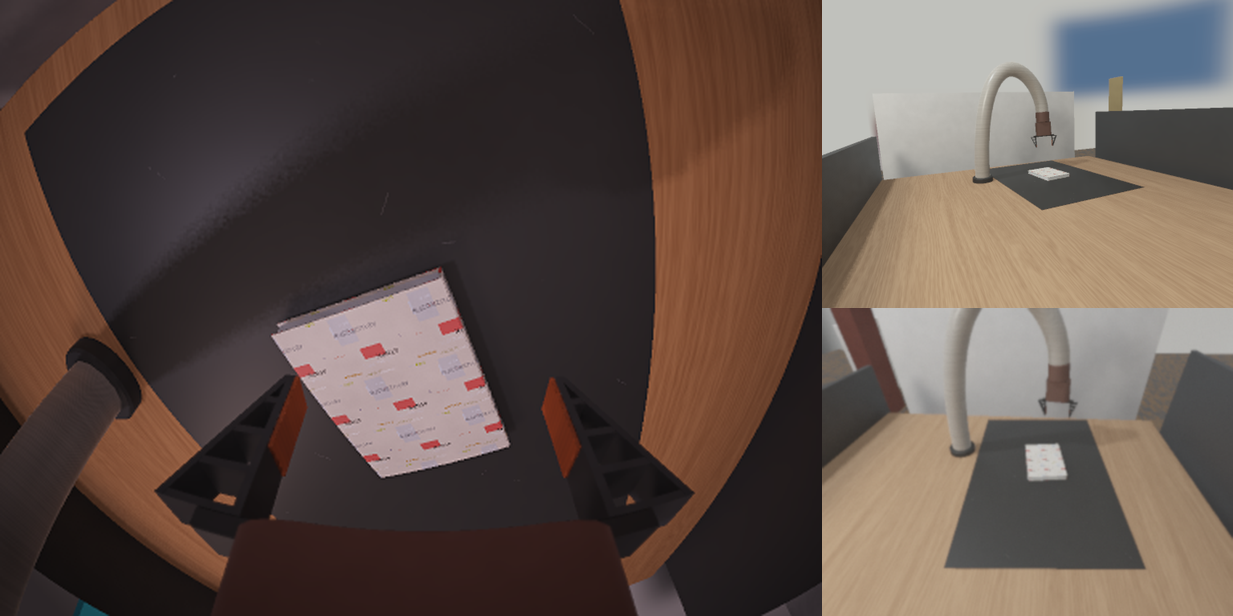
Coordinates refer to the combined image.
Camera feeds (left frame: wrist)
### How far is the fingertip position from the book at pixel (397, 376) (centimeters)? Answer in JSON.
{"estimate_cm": 13.6}

